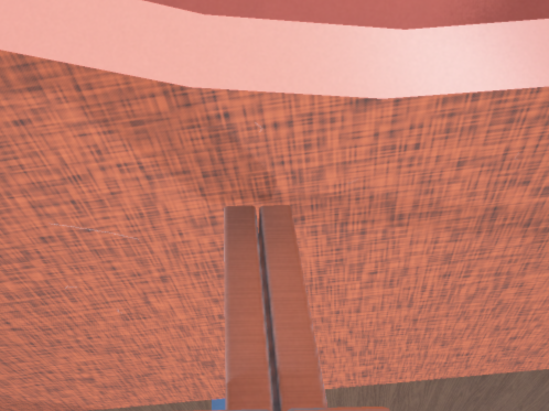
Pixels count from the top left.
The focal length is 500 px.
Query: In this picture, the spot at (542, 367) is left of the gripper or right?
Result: right
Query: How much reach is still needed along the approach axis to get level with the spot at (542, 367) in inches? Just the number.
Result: 1.9
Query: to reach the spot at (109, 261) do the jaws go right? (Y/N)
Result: N
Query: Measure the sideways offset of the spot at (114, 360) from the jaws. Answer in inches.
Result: left by 2.7
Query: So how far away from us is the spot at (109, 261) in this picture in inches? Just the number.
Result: 7.3
